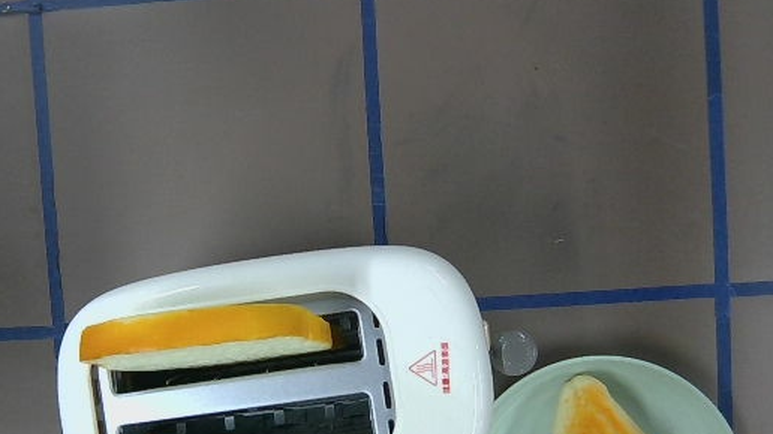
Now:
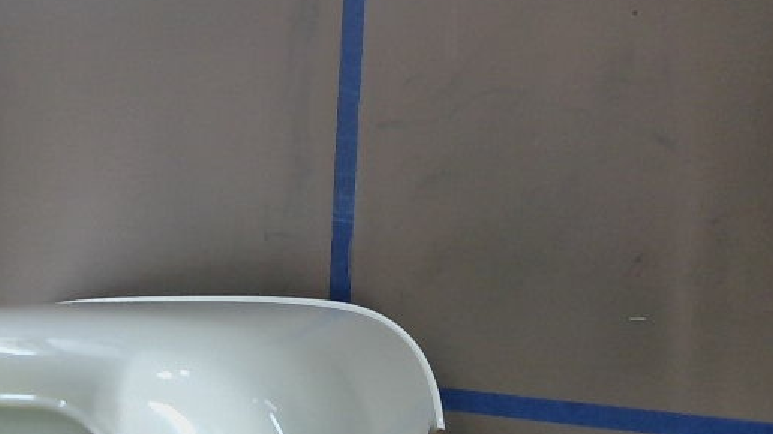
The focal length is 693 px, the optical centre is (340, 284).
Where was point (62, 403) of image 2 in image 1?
[338, 286]
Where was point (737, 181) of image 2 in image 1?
[601, 157]
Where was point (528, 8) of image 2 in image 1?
[476, 68]
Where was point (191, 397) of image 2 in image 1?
[403, 272]
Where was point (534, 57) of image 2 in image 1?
[483, 97]
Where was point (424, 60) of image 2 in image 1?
[419, 102]
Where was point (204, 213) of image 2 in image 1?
[284, 210]
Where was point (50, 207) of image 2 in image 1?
[168, 218]
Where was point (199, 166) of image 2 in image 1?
[278, 180]
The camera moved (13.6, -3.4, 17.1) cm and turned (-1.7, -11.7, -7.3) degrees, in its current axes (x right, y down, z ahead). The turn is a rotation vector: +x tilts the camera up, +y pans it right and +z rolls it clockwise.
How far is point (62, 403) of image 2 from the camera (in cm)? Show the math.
In image 1: (338, 286)
Lens distortion: small
Corrected for the turn = (338, 286) rotated by (1.7, 11.7, 7.3) degrees = (482, 274)
Shift in x = 482 - 62 = 420 px
Pixels from centre = 482 - 340 = 142 px
Depth = (focal length * move right - pixels from centre * move ahead) / shift = (693 * 13.6 - 142 * 17.1) / 420 = (9424.8 - 2428.2) / 420 = 6996.6 / 420 = 16.7 cm
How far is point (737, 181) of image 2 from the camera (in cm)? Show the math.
In image 1: (601, 157)
Lens distortion: small
Corrected for the turn = (601, 157) rotated by (1.7, 11.7, 7.3) degrees = (798, 168)
Shift in x = 798 - 737 = 61 px
Pixels from centre = 798 - 340 = 458 px
Depth = (focal length * move right - pixels from centre * move ahead) / shift = (693 * 13.6 - 458 * 17.1) / 61 = (9424.8 - 7831.8) / 61 = 1593 / 61 = 26.1 cm
